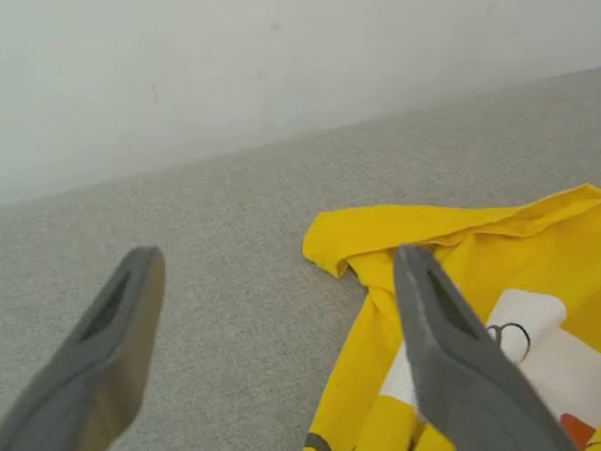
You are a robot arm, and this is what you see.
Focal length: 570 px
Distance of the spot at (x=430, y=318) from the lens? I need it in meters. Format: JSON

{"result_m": 0.086}

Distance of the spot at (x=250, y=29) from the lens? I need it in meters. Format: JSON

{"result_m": 0.518}

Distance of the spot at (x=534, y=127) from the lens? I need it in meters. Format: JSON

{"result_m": 0.506}

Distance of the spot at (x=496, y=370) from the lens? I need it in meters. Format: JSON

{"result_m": 0.077}

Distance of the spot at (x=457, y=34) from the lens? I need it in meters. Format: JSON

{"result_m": 0.621}

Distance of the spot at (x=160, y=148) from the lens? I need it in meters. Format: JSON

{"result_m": 0.562}

